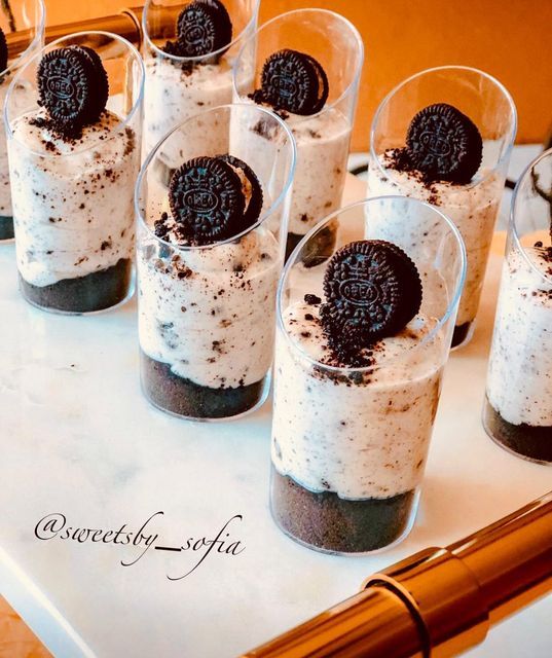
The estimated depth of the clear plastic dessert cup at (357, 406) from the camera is 16.5 inches.
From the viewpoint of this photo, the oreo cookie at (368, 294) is 16.8 inches away.
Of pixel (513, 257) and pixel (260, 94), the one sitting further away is pixel (260, 94).
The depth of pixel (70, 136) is 20.5 inches.
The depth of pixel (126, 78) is 21.4 inches.
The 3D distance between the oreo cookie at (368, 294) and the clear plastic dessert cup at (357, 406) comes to 1.2 inches.
